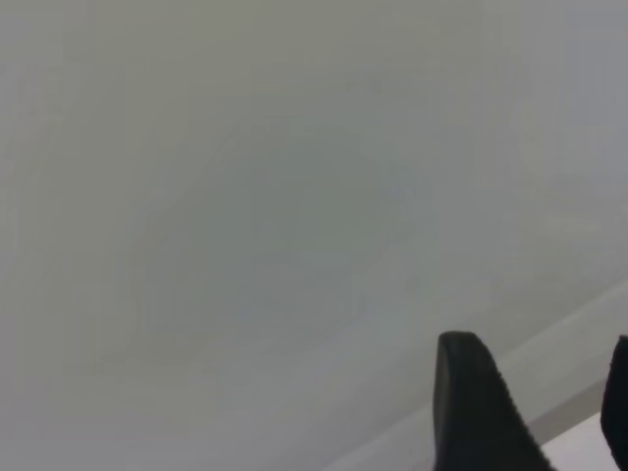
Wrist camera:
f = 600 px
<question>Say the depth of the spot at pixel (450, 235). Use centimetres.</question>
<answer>43.6 centimetres</answer>
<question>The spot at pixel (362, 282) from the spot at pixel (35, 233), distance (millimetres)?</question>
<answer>214 millimetres</answer>
